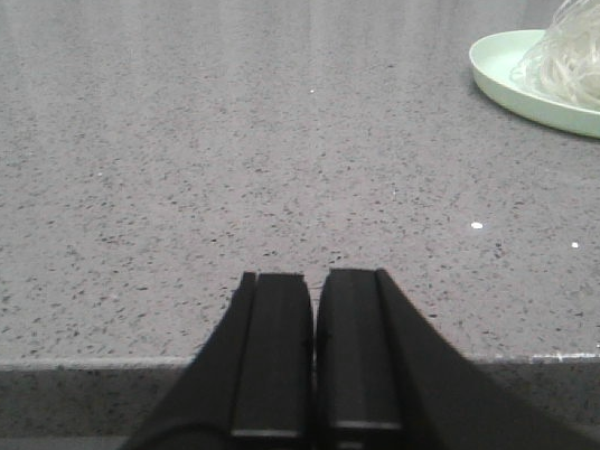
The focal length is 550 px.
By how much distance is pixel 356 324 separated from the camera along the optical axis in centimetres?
9.9

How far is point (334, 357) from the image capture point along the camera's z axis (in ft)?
0.29

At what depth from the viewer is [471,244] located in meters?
0.25

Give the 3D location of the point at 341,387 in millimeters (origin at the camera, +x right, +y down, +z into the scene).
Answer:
(6, 24, 83)

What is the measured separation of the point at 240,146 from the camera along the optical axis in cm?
31.9

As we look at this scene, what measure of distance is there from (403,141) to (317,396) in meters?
0.26

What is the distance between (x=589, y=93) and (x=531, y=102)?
44mm

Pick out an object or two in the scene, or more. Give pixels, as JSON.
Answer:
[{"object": "plate", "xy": [507, 81]}]

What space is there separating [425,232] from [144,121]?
0.19 metres

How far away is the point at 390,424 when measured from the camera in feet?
0.26

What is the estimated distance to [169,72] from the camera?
41.7 cm

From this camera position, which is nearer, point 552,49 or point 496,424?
point 496,424

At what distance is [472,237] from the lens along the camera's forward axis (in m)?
0.25

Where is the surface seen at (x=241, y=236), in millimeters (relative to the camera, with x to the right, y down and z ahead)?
(-26, 5, 247)

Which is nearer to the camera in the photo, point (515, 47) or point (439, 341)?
point (439, 341)

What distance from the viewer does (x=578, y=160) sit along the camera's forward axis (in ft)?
1.02

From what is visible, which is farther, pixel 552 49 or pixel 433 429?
pixel 552 49

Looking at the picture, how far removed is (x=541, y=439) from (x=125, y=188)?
0.25 metres
